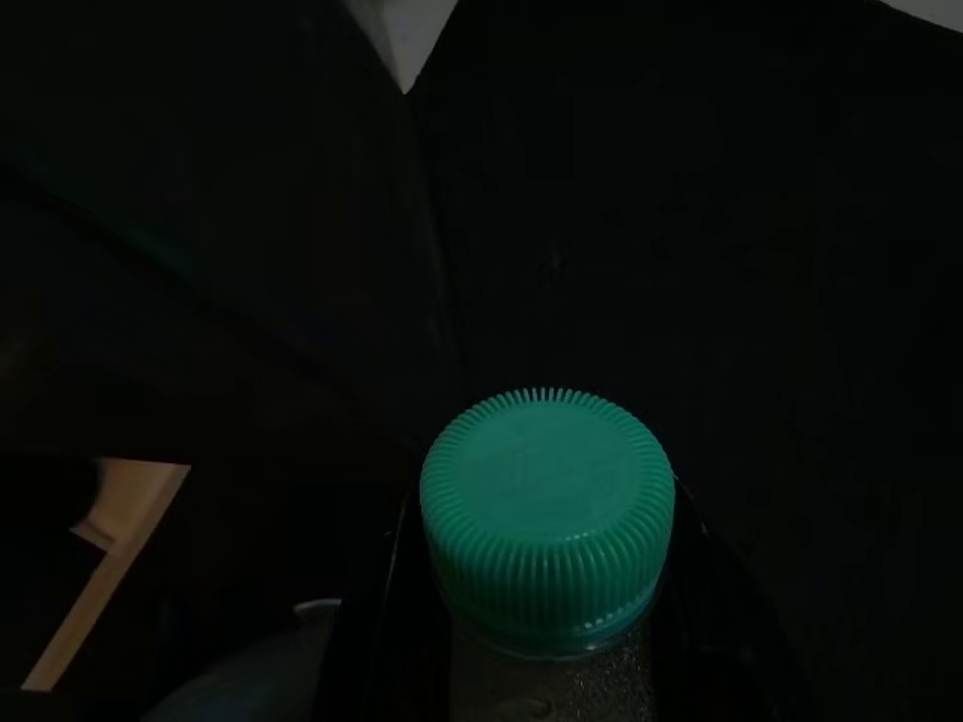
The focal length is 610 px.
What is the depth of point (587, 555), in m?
0.066
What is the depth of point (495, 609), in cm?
6.9
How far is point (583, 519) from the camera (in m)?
0.068
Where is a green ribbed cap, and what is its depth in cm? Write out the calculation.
Pixel: (549, 492)
Endpoints: (547, 390), (547, 658)
Apparent size = 658 - 390 = 268 px
Physical size ~ 3.3 cm
Depth = focal length * physical size / apparent size = 610 * 3.3 / 268 = 7.5 cm
